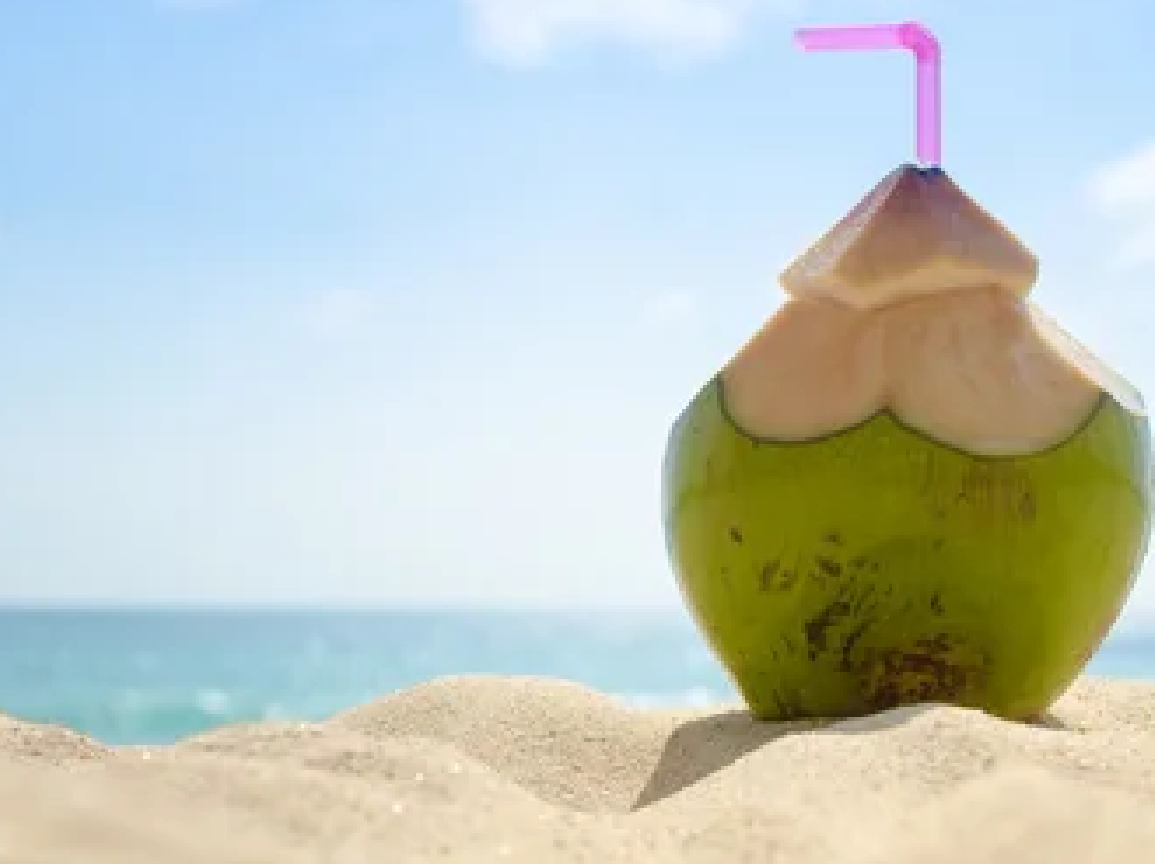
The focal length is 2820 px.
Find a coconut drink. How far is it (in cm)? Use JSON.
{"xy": [911, 466], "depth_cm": 81.9}
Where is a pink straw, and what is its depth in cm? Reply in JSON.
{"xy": [922, 75], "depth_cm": 90.7}
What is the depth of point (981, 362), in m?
0.838
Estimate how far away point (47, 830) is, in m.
0.564
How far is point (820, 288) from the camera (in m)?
0.859
